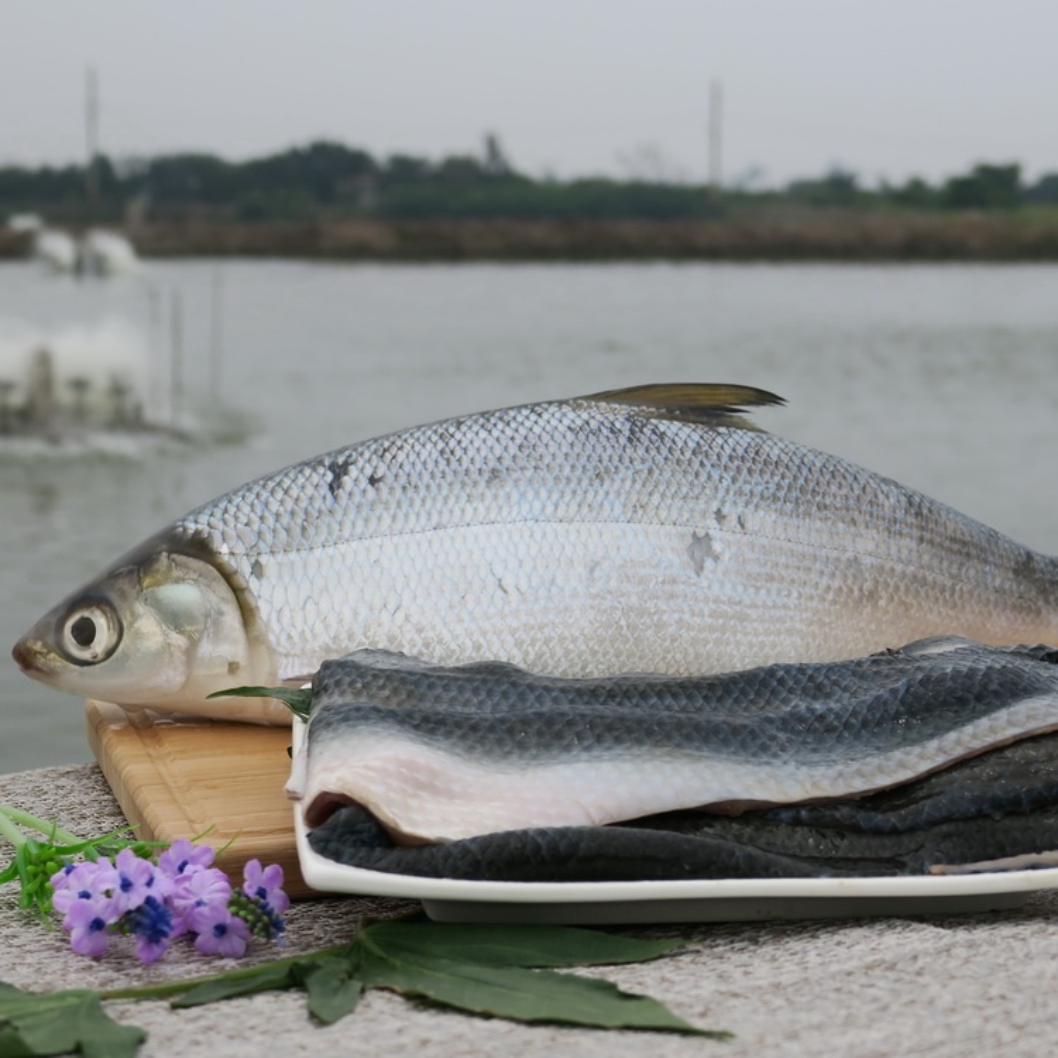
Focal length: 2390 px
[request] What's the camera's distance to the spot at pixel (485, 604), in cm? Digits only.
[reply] 73.3
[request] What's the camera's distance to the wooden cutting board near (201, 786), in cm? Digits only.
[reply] 67.9
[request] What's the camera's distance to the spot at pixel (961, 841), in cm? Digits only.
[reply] 57.9
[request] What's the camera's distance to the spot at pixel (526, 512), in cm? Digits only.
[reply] 74.2
